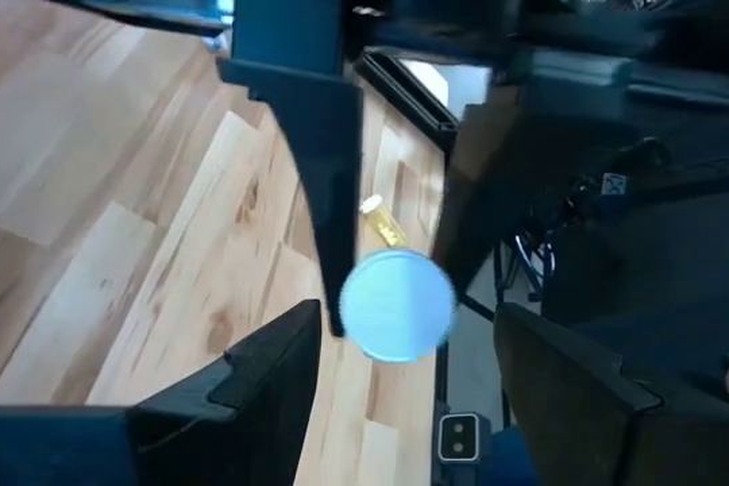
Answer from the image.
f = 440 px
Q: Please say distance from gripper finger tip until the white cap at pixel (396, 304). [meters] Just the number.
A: 0.012
